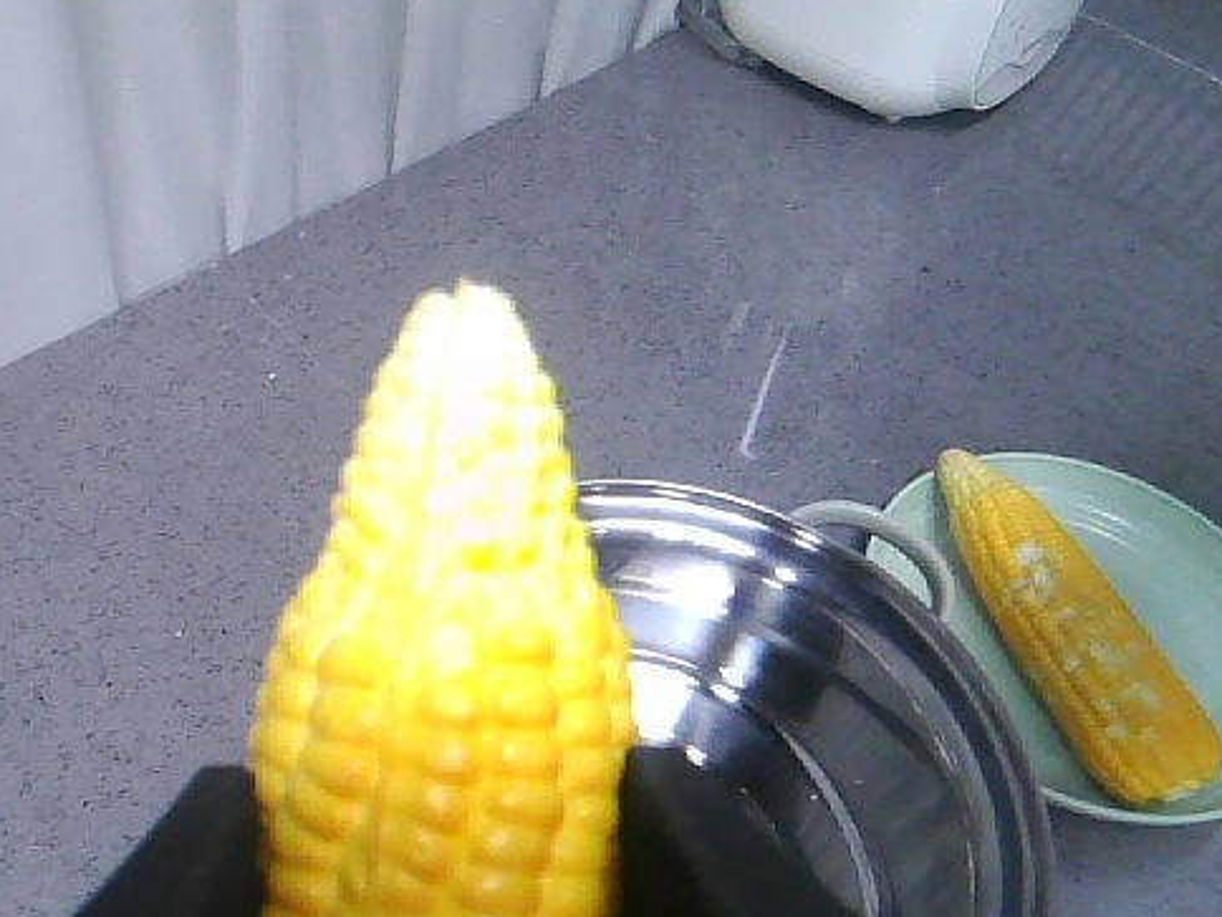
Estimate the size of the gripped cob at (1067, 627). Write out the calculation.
Actual size: about 17.5 cm
Opposite edges: (947, 453), (1183, 794)
Size in pixels = sqrt((1183 - 947)^2 + (794 - 453)^2) = 415 px
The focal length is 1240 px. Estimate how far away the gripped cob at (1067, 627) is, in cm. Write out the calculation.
Depth = focal length * actual size / size in pixels = 1240 * 17.5 / 415 = 52.3 cm
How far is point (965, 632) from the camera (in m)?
0.56
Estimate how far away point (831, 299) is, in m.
0.70
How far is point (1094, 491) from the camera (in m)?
0.60
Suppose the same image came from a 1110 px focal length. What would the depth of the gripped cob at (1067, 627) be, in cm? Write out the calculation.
Depth = focal length * actual size / size in pixels = 1110 * 17.5 / 415 = 46.8 cm
